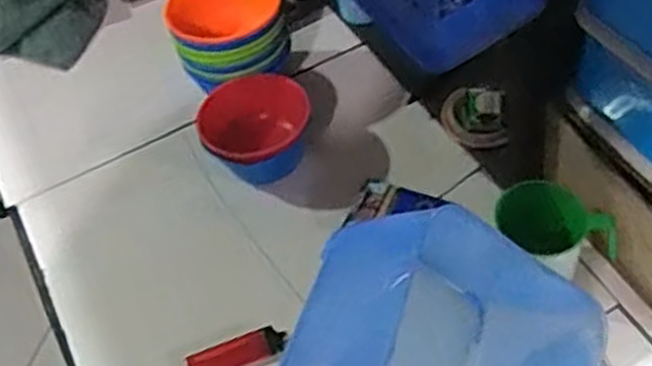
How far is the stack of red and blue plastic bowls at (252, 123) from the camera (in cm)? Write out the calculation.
Endpoints: (195, 118), (311, 117)
Real size ≈ 11.2 cm
Size in pixels = √((311 − 195)² + (118 − 117)²) = 116 px
Focal length ≈ 800 px
Distance = focal length × real size / size in pixels = 800 × 11.2 / 116 = 77.2 cm
